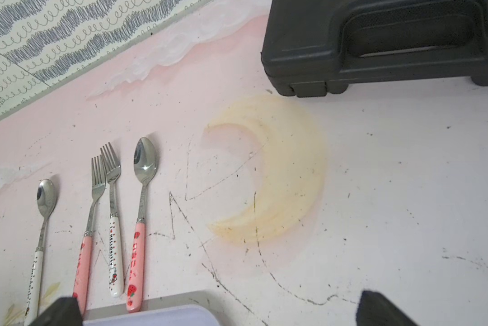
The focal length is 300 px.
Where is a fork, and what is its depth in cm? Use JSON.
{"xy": [112, 162], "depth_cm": 41.4}
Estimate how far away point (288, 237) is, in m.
0.265
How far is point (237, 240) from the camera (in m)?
0.285
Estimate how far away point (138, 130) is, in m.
0.416
